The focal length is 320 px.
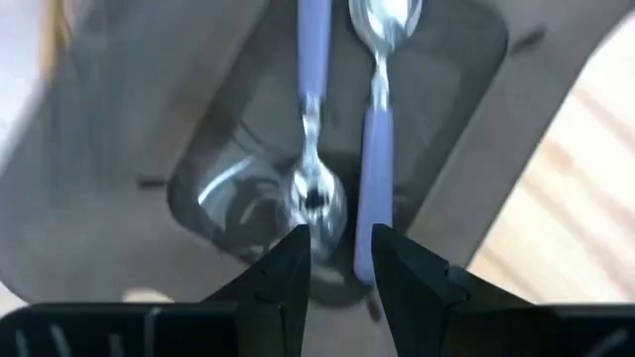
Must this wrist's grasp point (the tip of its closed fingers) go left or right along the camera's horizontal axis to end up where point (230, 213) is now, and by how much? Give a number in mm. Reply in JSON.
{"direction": "left", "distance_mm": 54}

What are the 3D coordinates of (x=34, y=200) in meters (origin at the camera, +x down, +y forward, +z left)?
(0.011, 0.172, 0.152)

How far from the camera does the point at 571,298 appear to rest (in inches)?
6.27

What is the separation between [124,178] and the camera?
0.170 meters

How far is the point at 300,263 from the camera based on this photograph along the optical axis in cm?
7.6

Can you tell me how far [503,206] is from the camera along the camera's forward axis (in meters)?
0.162

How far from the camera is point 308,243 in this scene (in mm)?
91

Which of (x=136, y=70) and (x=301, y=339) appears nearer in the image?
(x=301, y=339)

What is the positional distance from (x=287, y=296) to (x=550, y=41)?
18.5 centimetres

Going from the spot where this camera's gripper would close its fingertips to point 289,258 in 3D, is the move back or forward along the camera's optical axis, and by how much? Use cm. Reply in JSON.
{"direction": "back", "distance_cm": 3.2}

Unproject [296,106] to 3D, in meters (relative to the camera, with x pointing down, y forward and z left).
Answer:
(-0.038, 0.165, 0.010)

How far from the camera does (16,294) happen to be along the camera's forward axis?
0.568 ft

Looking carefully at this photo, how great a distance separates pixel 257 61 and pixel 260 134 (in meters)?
0.038

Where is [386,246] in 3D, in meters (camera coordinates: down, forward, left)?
(0.019, 0.091, -0.020)

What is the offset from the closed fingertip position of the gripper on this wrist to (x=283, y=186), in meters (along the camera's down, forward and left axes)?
(-0.015, 0.052, 0.027)

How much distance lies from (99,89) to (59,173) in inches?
1.97

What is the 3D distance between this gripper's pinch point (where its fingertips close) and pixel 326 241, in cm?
5.0

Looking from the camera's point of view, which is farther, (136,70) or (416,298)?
(136,70)

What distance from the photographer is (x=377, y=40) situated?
0.157 m

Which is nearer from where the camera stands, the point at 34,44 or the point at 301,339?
the point at 301,339

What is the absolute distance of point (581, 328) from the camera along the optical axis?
0.118ft

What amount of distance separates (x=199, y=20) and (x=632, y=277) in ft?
0.838

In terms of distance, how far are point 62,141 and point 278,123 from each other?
118 millimetres

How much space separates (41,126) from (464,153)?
0.737 feet

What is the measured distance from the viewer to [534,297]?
0.162 meters
